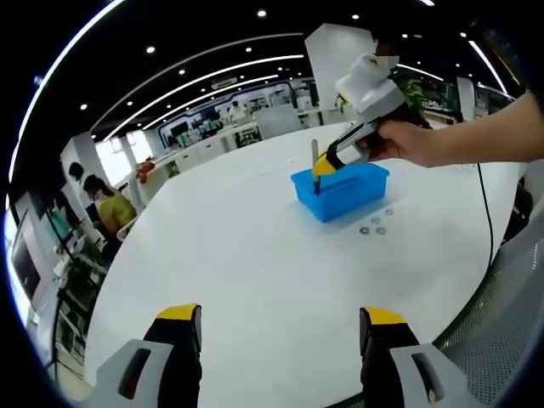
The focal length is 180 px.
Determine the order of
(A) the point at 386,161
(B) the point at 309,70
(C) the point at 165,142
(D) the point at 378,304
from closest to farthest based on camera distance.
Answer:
(D) the point at 378,304 < (A) the point at 386,161 < (B) the point at 309,70 < (C) the point at 165,142

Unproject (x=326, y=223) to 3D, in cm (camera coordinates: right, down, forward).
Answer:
(7.7, 0.6, 30.0)

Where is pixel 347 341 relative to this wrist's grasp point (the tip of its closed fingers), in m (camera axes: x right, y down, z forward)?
(0.064, 0.067, 0.030)

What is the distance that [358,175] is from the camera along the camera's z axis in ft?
1.275

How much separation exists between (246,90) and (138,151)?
369.4 centimetres

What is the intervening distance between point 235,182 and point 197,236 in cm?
25.1

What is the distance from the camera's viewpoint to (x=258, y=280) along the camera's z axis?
0.788 feet

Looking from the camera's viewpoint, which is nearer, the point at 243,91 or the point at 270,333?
the point at 270,333

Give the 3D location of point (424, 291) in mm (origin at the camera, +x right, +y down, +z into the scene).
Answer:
(174, 88, 153)

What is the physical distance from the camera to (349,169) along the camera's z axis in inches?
15.12

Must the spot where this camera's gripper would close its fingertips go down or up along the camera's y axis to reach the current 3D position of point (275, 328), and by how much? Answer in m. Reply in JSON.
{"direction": "down", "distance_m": 0.065}

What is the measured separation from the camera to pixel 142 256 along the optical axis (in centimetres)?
36.0

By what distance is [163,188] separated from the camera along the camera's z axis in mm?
834

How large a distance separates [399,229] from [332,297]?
158 millimetres

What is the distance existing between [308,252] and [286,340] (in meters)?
0.130

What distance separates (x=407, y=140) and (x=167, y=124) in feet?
19.486

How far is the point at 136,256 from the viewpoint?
367mm

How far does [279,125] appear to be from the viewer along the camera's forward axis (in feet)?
5.095

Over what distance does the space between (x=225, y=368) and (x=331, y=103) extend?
11.621 ft

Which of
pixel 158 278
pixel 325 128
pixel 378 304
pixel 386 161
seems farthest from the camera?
pixel 325 128

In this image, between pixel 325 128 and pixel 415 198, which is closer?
pixel 415 198

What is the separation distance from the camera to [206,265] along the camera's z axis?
0.286 metres

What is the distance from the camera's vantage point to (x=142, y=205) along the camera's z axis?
4.506 feet

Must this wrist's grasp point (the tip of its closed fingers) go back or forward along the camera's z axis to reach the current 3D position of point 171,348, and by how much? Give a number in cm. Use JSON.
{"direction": "back", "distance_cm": 6.5}

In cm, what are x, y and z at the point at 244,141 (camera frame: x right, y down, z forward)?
(-92.4, -194.6, 409.7)

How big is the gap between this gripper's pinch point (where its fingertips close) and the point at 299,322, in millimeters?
86

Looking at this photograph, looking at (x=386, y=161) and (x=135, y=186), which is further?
(x=135, y=186)
